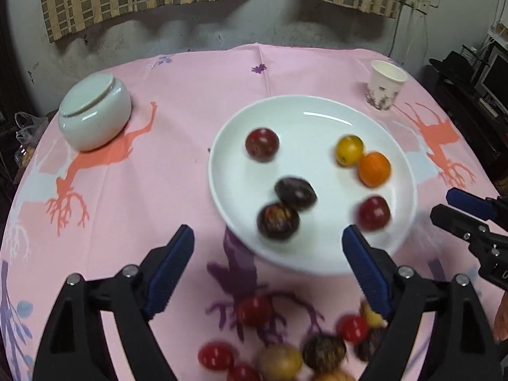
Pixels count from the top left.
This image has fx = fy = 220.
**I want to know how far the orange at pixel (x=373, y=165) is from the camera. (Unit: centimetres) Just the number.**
24.1

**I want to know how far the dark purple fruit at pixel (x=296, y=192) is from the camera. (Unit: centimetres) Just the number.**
21.6

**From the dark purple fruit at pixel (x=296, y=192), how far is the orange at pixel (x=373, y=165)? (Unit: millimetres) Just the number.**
105

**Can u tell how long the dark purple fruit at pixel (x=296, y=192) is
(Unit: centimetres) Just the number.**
4.4

